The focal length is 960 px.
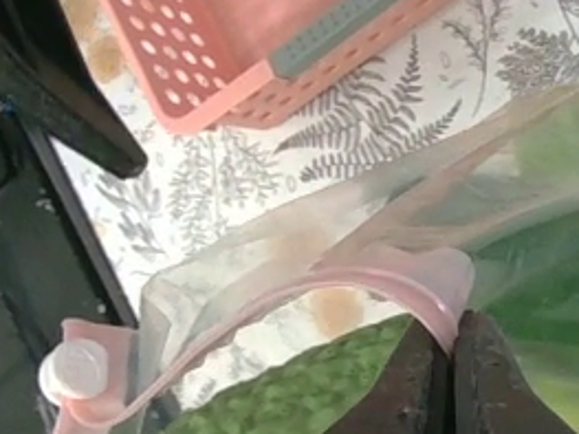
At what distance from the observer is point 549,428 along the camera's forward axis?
0.091 meters

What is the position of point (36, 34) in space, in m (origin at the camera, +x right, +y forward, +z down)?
(-0.065, 0.264, -0.048)

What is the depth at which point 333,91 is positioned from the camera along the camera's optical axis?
0.519 m

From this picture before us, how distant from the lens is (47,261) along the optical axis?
2.019 ft

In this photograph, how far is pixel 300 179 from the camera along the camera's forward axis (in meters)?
0.528

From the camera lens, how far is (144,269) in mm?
581

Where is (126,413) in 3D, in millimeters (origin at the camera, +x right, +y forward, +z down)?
(-38, 243, 48)

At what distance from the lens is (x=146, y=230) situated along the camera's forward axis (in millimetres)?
581

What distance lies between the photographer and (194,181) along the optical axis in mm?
565

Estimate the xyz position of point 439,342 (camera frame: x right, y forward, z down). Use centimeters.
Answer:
(2.0, 12.5, 1.7)

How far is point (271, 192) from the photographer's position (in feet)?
1.762

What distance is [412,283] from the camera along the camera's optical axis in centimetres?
14.5
